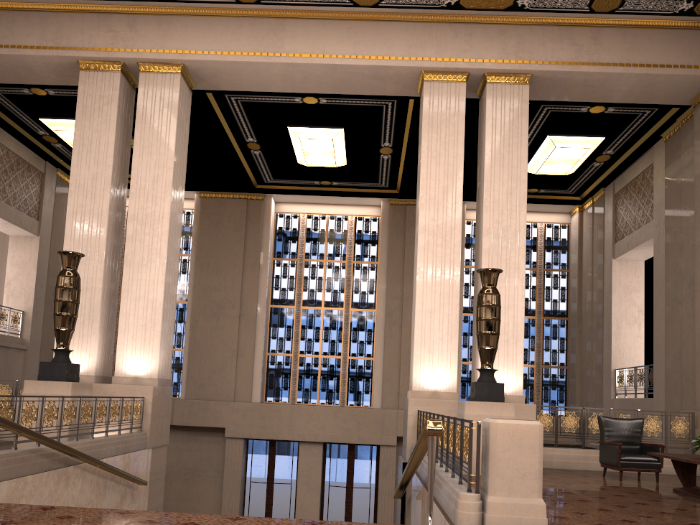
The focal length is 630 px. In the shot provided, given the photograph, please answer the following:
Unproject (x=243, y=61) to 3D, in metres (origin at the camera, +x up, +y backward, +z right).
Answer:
(3.28, -10.87, -1.75)

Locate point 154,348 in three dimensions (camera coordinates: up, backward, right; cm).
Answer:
(-138, -1004, -313)

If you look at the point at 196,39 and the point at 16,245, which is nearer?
the point at 196,39

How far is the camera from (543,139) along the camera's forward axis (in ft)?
44.8

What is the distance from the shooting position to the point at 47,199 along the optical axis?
1586 centimetres

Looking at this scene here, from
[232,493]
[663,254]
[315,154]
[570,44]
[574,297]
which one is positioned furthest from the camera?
[574,297]

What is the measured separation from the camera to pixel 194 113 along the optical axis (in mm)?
12856

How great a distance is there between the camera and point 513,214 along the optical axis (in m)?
10.4

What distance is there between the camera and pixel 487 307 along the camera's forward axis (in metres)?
8.64

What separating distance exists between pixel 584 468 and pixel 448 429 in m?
4.55

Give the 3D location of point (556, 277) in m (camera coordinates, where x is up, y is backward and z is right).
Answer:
(-0.43, -17.57, 5.69)

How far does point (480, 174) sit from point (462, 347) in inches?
293

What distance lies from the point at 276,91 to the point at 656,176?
7.70m

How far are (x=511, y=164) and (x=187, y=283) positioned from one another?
34.2ft

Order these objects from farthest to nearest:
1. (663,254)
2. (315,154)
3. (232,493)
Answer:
(232,493)
(315,154)
(663,254)

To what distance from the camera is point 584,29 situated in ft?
35.5

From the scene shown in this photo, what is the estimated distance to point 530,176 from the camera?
15.8 meters

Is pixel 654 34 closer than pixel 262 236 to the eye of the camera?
Yes

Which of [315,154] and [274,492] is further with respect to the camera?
[274,492]

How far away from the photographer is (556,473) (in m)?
8.64

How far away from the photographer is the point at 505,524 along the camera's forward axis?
14.4 feet

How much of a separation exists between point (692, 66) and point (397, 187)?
25.3ft

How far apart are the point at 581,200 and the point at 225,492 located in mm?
12073
